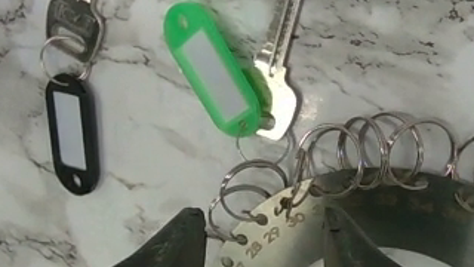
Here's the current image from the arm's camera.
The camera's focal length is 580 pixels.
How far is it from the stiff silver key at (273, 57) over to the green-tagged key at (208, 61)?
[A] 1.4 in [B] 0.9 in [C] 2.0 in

[B]

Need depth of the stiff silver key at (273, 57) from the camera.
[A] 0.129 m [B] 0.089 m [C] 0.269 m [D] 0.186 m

[D]

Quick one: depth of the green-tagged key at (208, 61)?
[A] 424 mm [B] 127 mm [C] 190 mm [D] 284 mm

[C]

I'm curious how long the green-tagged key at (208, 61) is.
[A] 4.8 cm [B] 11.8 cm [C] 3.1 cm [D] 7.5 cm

[A]

